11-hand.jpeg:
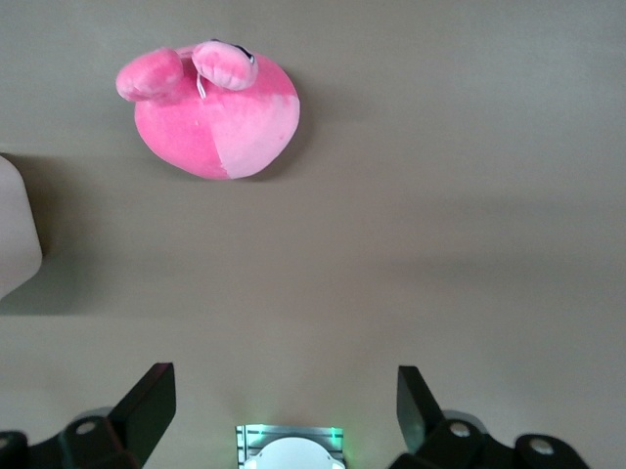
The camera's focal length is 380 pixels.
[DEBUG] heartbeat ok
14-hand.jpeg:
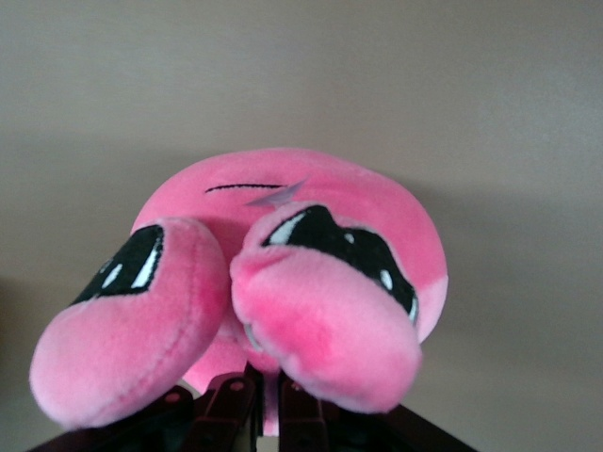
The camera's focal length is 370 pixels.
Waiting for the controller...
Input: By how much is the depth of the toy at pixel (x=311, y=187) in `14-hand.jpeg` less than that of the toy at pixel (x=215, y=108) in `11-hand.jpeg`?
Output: 0.224 metres
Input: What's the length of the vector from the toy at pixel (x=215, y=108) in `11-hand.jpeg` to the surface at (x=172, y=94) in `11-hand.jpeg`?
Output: 0.041 metres
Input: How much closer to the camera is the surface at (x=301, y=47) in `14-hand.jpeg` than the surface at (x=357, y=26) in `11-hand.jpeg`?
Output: 0.212 metres
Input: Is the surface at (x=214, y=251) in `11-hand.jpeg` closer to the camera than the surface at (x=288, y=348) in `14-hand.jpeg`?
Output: no
